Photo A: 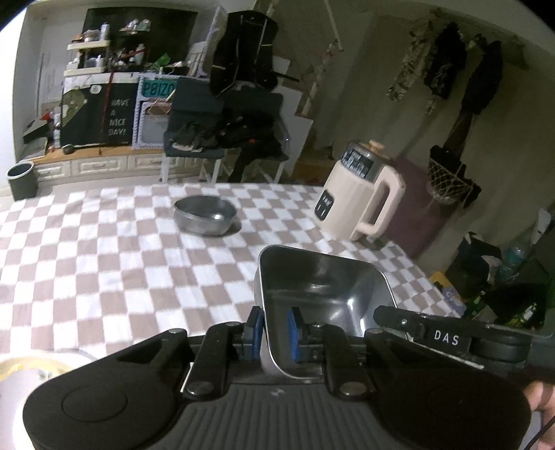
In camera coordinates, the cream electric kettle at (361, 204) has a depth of 1.7 feet.
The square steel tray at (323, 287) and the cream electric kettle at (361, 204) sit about 1.2 feet from each other.
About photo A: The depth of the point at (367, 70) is 7.2 feet.
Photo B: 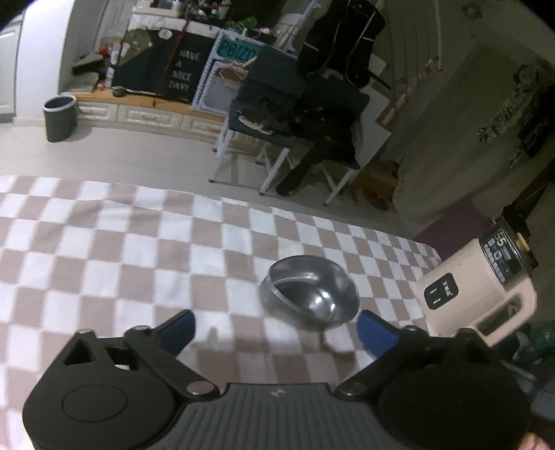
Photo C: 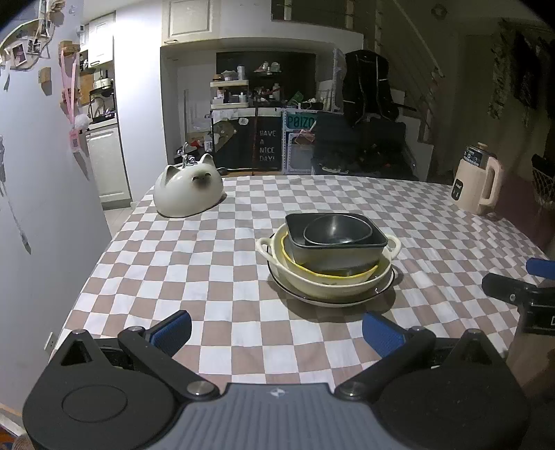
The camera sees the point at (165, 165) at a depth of 6.8 feet.
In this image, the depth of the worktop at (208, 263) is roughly 1.4 feet.
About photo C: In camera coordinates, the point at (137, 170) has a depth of 6.7 feet.
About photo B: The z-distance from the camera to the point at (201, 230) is 1.0 feet.
